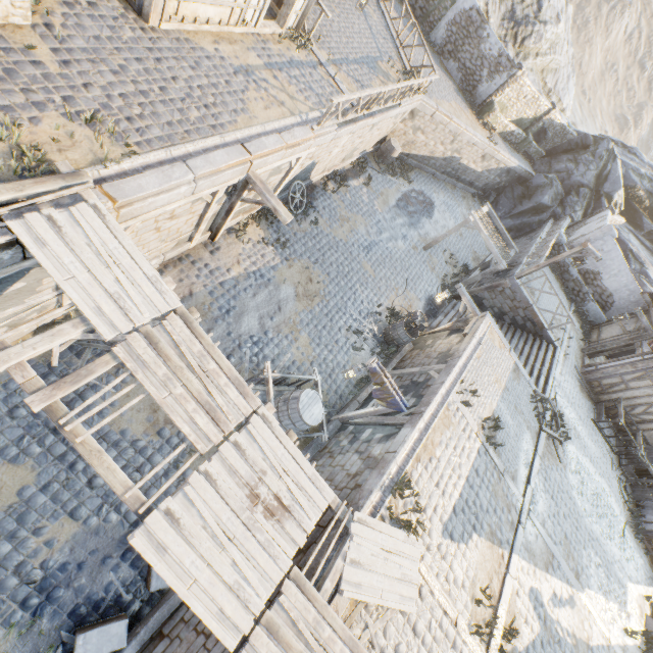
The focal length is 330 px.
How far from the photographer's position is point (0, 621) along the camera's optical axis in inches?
210

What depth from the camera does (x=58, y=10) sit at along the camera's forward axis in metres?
6.18

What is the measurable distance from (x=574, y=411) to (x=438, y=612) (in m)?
11.8

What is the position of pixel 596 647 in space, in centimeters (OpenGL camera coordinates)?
(756, -899, -915)

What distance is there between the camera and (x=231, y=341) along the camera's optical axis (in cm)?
946

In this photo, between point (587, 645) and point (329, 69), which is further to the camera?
point (329, 69)

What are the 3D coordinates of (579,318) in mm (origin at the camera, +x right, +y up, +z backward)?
(15215, 461, -19672)

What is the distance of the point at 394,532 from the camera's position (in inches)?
249

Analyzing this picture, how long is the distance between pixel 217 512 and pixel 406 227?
54.7 ft

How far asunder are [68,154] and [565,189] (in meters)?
31.3

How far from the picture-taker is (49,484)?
6.24 meters

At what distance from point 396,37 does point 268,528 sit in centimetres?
2331

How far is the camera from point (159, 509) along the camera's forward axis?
4.23 m

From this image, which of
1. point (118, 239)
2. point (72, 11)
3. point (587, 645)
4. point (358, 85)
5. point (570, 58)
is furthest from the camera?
point (570, 58)

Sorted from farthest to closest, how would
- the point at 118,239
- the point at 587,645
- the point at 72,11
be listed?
the point at 587,645
the point at 72,11
the point at 118,239

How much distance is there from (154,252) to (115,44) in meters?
4.23

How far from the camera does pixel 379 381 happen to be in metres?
8.27

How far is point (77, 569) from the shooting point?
6.06 metres

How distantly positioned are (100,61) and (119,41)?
0.90 metres

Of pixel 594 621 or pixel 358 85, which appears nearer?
pixel 594 621

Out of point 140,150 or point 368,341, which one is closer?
point 140,150

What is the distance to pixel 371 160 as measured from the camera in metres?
18.2

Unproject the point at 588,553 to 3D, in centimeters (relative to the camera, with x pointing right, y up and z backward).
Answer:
(856, -743, -1068)
